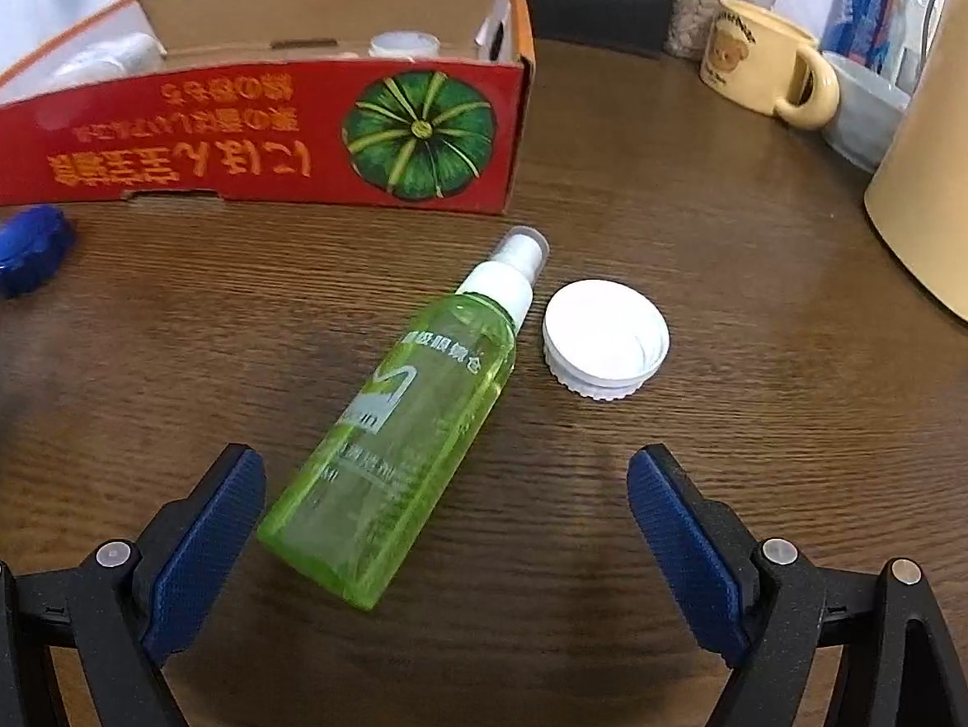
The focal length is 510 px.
the yellow mug distance from viewpoint: 0.30m
estimated width of the green spray bottle: 0.03m
closer to viewer the white cap seen at [608, 337] vs the box: The white cap
